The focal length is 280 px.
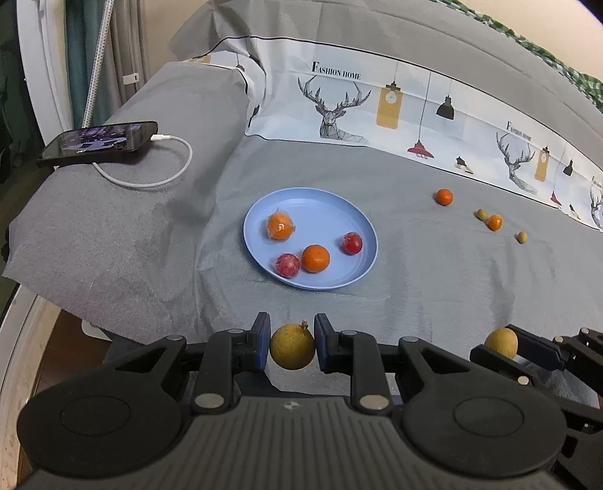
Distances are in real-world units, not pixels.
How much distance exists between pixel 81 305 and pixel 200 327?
139mm

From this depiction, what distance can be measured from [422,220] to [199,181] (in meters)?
0.399

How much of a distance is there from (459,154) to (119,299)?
0.846 m

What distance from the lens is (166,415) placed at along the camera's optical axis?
0.051 metres

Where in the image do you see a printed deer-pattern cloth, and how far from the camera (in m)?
[339,109], 0.660 m

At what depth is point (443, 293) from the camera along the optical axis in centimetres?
38.8

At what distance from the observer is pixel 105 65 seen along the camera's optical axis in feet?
1.844

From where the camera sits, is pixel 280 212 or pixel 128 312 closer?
pixel 128 312

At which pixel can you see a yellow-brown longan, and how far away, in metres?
(291, 346), 0.121 metres

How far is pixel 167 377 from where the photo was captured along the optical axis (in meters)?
0.070

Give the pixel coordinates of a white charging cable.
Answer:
[144, 185]

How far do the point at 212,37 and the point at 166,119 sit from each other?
0.485 m

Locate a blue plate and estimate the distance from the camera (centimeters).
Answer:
[351,279], 37.7 centimeters

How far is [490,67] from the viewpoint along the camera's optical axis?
20.62 inches

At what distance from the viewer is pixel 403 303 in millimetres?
370

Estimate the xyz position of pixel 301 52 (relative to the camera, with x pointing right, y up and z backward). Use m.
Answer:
(0.019, 0.502, -0.578)

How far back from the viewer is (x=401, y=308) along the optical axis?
0.364 m

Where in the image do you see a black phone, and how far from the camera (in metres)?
(102, 141), 0.250 metres

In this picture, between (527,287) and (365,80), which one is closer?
(527,287)

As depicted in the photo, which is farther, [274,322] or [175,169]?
[274,322]

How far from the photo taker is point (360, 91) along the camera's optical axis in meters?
0.631

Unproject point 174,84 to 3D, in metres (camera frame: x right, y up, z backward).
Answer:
(-0.209, 0.291, -0.395)
